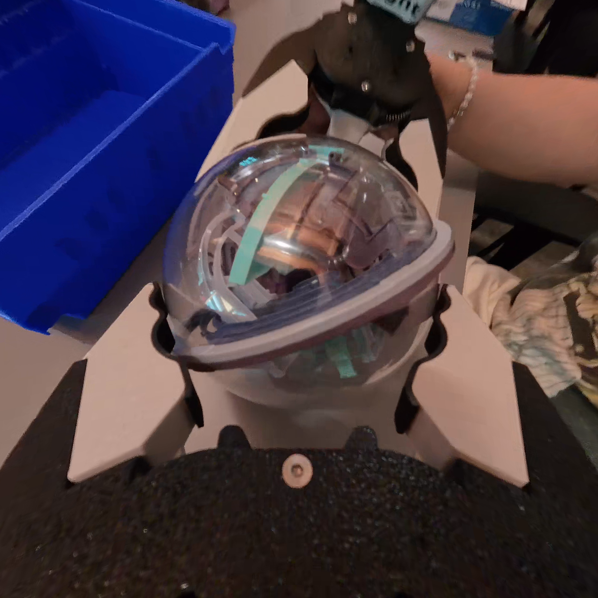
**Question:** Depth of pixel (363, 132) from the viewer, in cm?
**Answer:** 18.1 cm

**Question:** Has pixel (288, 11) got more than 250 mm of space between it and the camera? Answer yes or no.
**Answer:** Yes

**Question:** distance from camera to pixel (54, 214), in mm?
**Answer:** 148 mm

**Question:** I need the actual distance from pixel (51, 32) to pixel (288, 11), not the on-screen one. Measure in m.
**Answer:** 0.384 m

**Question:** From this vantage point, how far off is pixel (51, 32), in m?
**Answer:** 0.261 m

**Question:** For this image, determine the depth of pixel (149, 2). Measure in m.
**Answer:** 0.232 m

